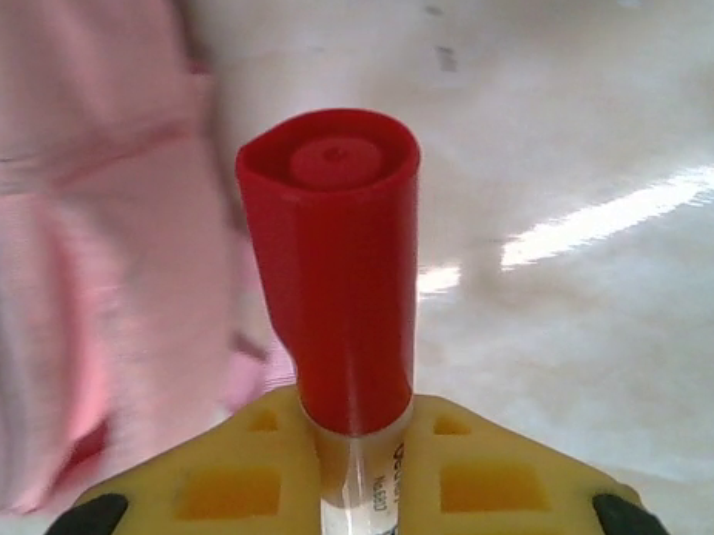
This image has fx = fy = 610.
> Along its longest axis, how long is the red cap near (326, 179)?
I'd guess 3.9 cm.
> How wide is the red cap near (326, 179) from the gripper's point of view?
Around 1.7 cm, I'd say.
